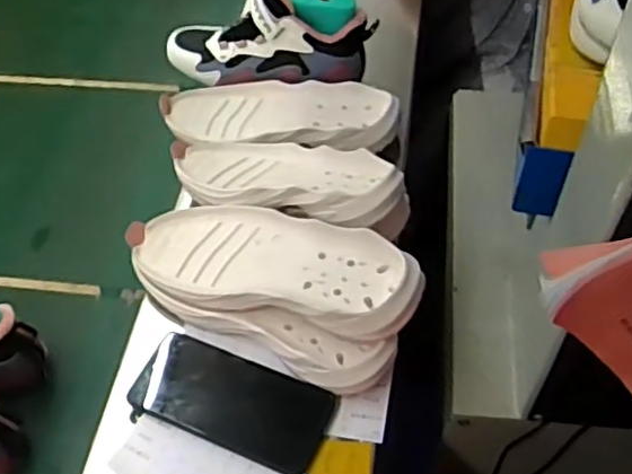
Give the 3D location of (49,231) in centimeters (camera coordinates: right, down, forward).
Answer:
(-28.8, -0.4, 74.6)

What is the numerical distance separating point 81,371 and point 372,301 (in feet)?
0.929

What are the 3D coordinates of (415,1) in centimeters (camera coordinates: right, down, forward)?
(12.7, -29.9, 90.3)

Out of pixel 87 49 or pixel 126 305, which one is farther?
pixel 87 49

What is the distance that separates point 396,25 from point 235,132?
0.281 m

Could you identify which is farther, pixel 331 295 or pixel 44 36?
pixel 44 36

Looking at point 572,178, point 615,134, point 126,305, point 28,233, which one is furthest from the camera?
point 28,233

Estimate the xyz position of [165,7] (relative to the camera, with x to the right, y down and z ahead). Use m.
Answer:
(-0.215, -0.325, 1.007)

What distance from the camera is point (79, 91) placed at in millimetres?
875

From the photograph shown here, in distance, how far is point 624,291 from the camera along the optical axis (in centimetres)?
40.0

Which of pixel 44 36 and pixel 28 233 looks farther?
pixel 44 36

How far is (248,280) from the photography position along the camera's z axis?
1.978 feet

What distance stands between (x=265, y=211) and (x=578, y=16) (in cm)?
32.9

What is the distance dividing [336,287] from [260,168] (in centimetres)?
17.8

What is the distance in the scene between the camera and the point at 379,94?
74.7 cm

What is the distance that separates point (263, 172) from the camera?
686 millimetres

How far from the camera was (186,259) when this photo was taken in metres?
0.636

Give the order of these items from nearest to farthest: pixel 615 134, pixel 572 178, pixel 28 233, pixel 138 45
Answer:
pixel 615 134 → pixel 572 178 → pixel 28 233 → pixel 138 45

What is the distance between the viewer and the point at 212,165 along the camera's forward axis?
0.696 meters

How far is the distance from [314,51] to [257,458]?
42.7 centimetres

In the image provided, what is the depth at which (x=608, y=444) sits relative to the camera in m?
0.671

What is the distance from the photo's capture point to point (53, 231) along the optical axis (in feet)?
2.447

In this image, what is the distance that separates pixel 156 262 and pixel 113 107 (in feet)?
0.975
